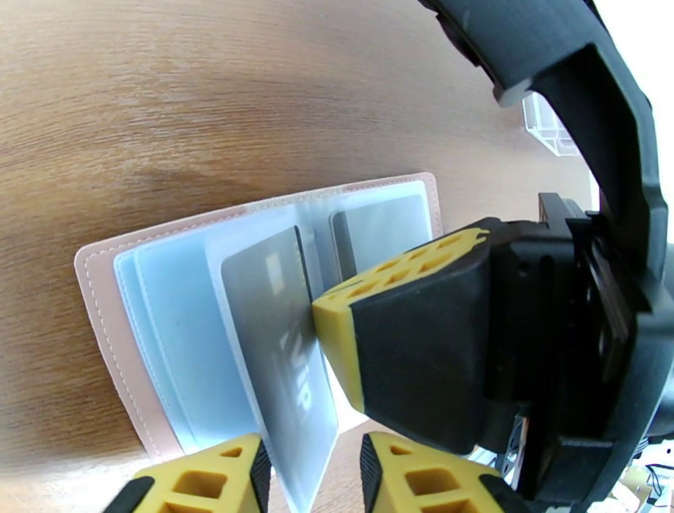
Under 60mm from the camera, the dark grey credit card near (270, 338)? (Y/N) Answer: N
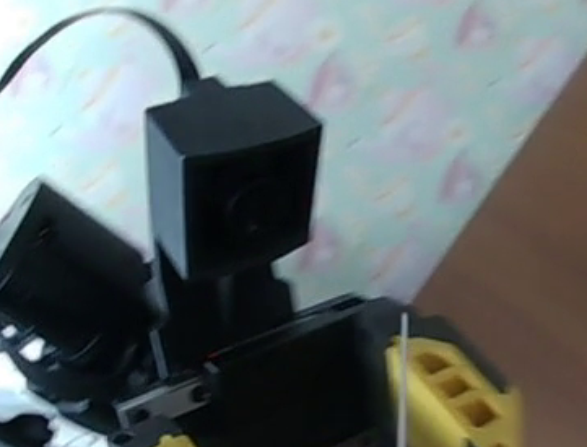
Under 100mm from the camera, the surface at (189, 298)? (Y/N) Answer: N
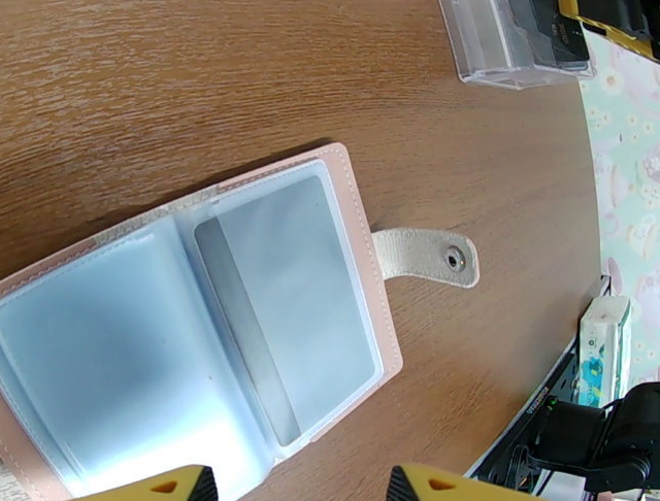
Under 100mm from the camera, the surface at (562, 3)? (Y/N) Answer: N
